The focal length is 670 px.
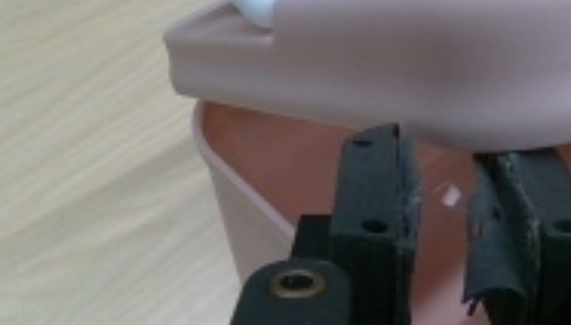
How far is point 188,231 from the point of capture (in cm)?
33.8

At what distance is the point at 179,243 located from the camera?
33.4 cm

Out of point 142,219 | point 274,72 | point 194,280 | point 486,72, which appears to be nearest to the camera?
point 486,72

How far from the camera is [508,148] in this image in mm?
92

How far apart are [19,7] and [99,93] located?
0.110m

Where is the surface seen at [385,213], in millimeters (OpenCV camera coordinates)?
(12, 6, 78)

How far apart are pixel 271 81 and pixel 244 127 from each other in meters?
0.098

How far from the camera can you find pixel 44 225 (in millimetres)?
347

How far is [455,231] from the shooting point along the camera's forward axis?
0.303 meters

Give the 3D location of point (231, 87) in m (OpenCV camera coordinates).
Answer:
(-0.012, -0.017, 0.157)

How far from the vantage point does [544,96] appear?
0.278ft

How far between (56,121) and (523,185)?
35.1 centimetres

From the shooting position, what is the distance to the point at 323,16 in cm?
10.9

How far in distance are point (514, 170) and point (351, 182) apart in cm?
2.2

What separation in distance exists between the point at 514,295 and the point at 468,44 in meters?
0.034

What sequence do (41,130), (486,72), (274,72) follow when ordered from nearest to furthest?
(486,72) < (274,72) < (41,130)

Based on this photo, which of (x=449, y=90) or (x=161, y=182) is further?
(x=161, y=182)

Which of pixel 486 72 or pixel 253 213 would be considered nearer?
pixel 486 72

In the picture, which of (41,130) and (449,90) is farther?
(41,130)

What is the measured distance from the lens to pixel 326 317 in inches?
2.53

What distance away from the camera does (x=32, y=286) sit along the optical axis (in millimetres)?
325

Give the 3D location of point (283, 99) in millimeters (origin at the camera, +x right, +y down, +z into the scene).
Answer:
(0, -13, 136)

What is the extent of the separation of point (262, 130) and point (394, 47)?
0.146 m
